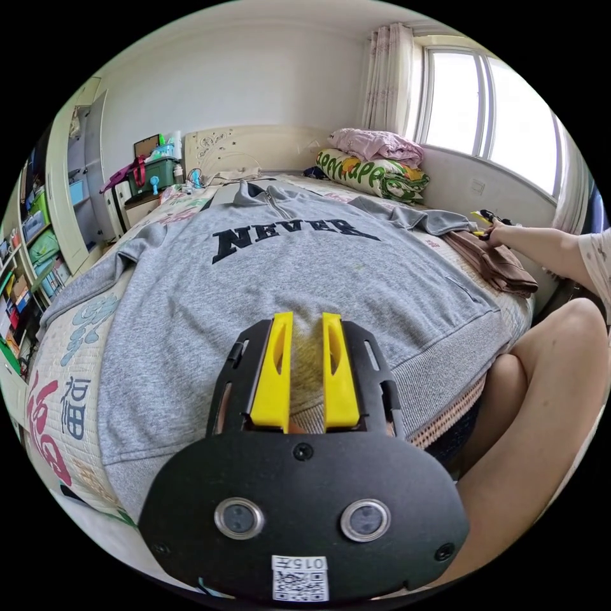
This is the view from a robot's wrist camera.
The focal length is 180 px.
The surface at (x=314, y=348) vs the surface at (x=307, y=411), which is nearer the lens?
The surface at (x=307, y=411), it seems.
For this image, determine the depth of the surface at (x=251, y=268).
Maybe 276 mm.
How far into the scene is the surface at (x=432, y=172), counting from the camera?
I'd estimate 1042 mm.
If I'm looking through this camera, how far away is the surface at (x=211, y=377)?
The surface at (x=211, y=377) sits about 147 mm away.
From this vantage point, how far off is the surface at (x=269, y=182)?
The camera is 1131 mm from the surface at (x=269, y=182).
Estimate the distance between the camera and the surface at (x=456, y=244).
Roughly 499 mm from the viewpoint.
